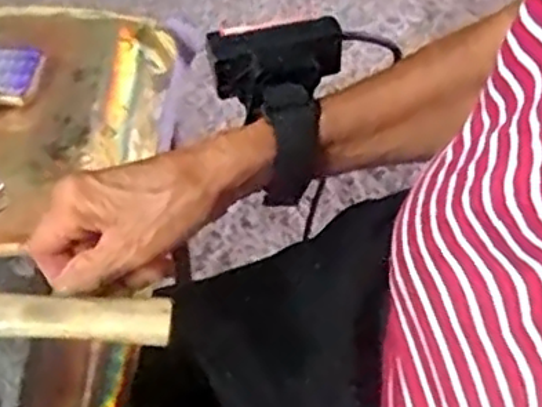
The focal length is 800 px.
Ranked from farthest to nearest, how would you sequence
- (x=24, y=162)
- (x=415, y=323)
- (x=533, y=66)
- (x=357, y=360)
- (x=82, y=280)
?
1. (x=24, y=162)
2. (x=357, y=360)
3. (x=82, y=280)
4. (x=415, y=323)
5. (x=533, y=66)

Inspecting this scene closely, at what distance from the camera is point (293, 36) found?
422 mm

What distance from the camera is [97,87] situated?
0.61 m

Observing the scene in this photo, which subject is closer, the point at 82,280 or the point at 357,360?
the point at 82,280

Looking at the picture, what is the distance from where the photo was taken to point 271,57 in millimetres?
417

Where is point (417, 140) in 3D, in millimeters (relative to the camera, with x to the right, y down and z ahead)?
(77, -34, 431)

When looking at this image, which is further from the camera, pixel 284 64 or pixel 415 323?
pixel 284 64

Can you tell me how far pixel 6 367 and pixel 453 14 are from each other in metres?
1.40

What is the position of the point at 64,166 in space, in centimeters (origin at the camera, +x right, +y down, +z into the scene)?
(-14.5, -2.6, 55.4)

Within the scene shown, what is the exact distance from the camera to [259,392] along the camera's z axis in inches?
19.78

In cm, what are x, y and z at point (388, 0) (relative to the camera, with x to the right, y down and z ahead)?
(23.4, -40.7, 163.7)

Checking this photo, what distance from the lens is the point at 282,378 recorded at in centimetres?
50.3

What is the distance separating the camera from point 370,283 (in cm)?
50.9

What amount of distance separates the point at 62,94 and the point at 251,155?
10.40 inches

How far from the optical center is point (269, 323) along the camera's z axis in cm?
51.4

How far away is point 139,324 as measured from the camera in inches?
14.93

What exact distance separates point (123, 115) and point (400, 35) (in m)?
1.07

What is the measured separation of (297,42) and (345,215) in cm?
14.5

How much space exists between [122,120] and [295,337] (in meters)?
0.21

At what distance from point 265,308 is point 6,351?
0.19 m

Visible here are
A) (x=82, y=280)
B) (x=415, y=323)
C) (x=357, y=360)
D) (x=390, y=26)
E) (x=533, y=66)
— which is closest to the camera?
(x=533, y=66)

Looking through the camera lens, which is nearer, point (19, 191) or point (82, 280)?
point (82, 280)

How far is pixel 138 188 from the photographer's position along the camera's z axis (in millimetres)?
390
